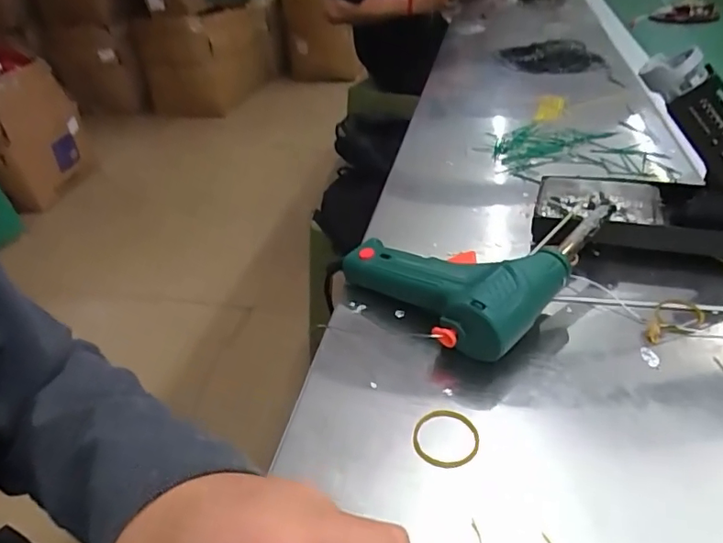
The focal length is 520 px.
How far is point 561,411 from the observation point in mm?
502

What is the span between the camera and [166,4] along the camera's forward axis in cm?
247.0

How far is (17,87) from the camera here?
1.93 m

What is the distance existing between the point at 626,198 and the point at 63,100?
2276 mm

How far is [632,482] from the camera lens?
473 mm

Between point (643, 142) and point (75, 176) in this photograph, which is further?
point (75, 176)

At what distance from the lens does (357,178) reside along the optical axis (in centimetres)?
95.9

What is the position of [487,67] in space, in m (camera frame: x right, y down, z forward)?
(0.213, -0.345, 0.879)

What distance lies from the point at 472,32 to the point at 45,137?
1756 mm

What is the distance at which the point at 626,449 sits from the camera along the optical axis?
47.6cm

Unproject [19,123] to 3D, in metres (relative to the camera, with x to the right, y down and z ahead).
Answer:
(-1.315, -0.570, 2.002)

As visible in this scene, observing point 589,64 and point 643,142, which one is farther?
point 589,64

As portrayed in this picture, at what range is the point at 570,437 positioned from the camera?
50.1cm

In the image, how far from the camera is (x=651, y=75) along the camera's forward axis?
13.92 inches

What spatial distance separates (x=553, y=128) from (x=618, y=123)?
0.233 ft

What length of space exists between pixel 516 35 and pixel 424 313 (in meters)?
0.80

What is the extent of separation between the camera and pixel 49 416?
27.2 cm

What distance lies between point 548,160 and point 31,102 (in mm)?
2127

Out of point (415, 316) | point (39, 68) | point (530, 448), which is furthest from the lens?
point (39, 68)

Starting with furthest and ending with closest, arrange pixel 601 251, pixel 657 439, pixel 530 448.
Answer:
pixel 530 448 > pixel 657 439 > pixel 601 251

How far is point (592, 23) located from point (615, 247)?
87.5 cm

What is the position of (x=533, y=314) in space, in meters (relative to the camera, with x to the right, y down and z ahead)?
(0.106, 0.026, 0.320)

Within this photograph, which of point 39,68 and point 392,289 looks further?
point 39,68
